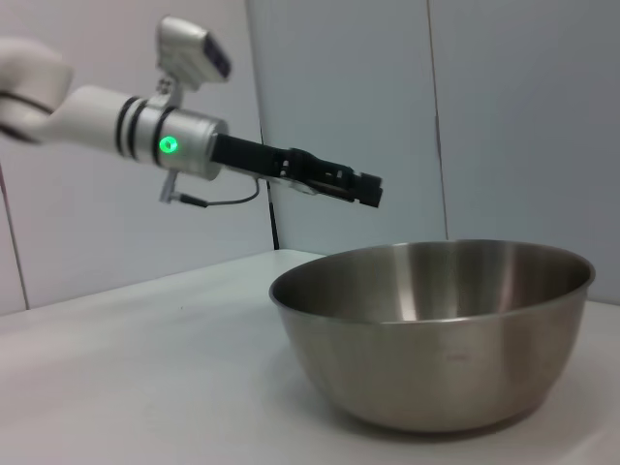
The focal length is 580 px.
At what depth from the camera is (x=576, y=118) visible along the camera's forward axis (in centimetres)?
56.4

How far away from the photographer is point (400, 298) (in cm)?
50.0

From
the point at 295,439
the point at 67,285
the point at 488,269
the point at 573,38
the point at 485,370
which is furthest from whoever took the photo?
the point at 67,285

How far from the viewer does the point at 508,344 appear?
0.324 meters

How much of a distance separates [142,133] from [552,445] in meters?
0.394

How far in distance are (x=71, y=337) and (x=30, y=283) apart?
0.196 meters

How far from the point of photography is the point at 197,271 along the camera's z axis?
952 millimetres

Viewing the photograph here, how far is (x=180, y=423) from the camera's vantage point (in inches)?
16.95

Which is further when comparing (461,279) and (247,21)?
(247,21)

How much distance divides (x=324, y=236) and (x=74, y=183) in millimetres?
379

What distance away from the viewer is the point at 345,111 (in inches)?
33.02

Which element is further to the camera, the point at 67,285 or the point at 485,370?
the point at 67,285

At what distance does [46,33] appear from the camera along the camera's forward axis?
2.615ft

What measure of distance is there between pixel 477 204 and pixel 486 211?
15 mm

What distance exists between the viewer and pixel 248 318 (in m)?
0.669

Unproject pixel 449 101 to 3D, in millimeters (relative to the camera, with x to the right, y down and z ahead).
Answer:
(155, -154, 685)

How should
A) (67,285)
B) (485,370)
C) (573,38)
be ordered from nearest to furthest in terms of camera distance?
(485,370)
(573,38)
(67,285)

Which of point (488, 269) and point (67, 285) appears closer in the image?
point (488, 269)

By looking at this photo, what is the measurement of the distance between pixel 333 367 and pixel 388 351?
0.140ft

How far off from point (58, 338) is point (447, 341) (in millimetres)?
509

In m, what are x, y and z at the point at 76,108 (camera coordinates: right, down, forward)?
(-0.210, -0.109, 0.516)

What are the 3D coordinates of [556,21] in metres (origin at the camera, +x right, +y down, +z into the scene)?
(0.228, -0.202, 0.563)

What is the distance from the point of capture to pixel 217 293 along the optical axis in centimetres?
79.6
